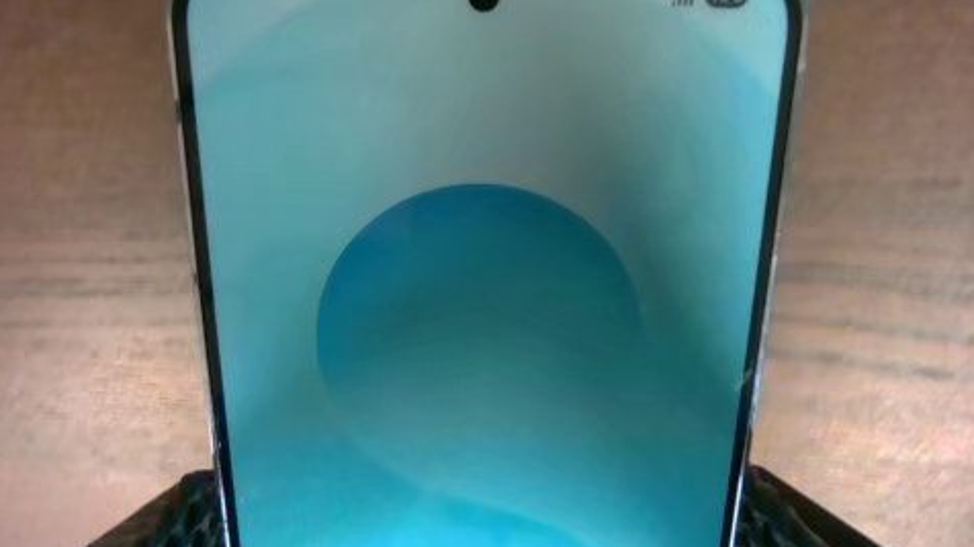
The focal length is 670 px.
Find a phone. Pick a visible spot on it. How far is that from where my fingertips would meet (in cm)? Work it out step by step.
Where the fingertips would meet: at (477, 504), depth ≈ 9.5 cm
Phone: at (485, 111), depth ≈ 7.7 cm
Ahead = object depth - fingertip depth = 7.7 - 9.5 = -1.8 cm
Right of the fingertips ≈ 0.1 cm
Down from the fingertips ≈ -5.2 cm
Distance = sqrt(ahead^2 + right^2 + down^2) = sqrt((-1.8)^2 + 0.1^2 + (-5.2)^2) = 5.5 cm
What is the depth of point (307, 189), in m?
0.079
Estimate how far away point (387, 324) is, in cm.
8.3
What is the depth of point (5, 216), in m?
0.178
